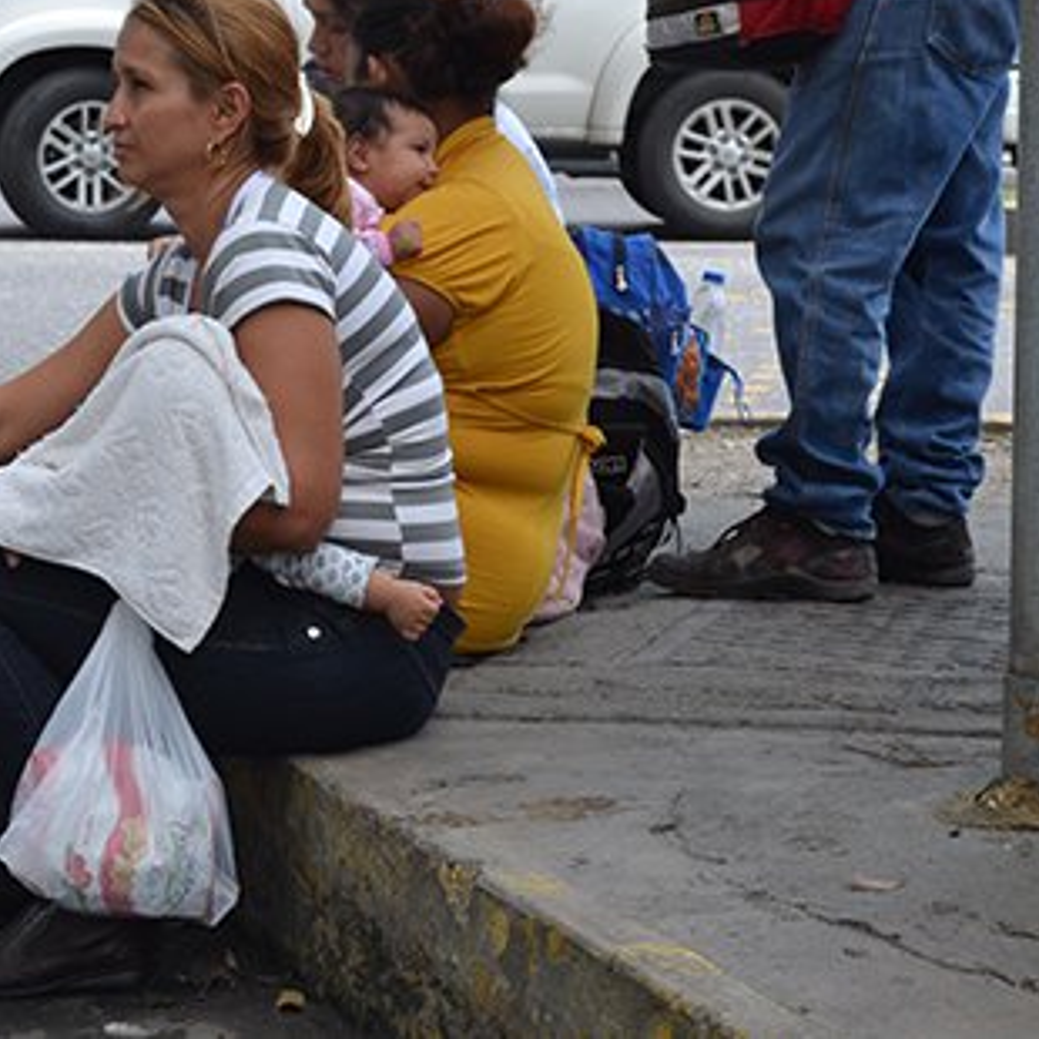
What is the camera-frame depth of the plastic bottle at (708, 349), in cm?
620.3
